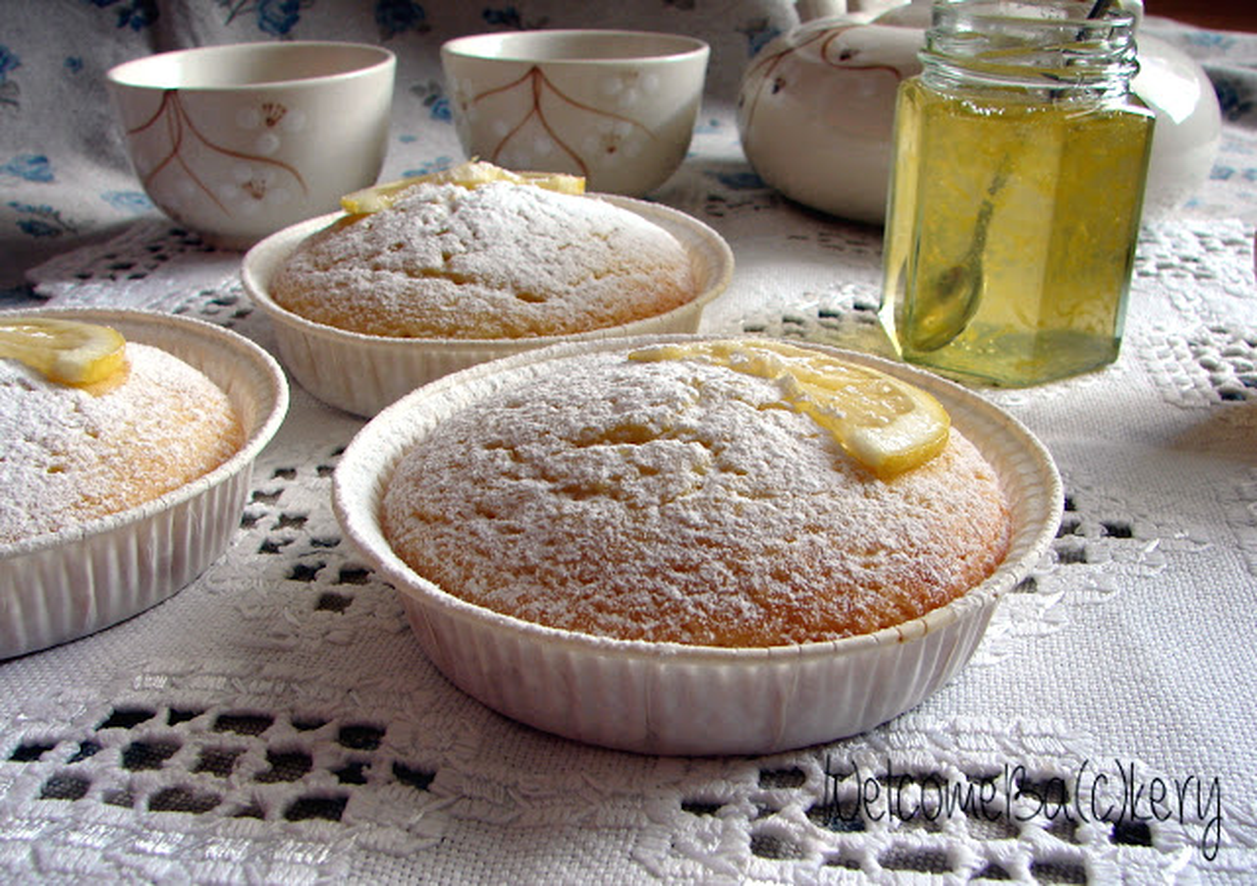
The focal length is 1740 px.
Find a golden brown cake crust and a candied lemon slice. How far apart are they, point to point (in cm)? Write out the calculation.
Golden brown cake crust: at (684, 513), depth ≈ 29.2 cm
Candied lemon slice: at (837, 399), depth ≈ 31.2 cm
Difference in the image plane ≈ 3.4 cm
Depth difference = 31.2 − 29.2 = 2.0 cm
Straight-line distance = √(difference in the image plane² + depth difference²) = √(3.4² + 2.0²) = 3.9 cm
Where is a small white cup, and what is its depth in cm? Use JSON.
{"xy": [254, 132], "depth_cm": 46.2}
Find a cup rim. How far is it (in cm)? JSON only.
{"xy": [258, 48], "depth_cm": 52.0}
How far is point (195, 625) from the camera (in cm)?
31.9
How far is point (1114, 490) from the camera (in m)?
0.356
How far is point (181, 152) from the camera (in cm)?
46.5
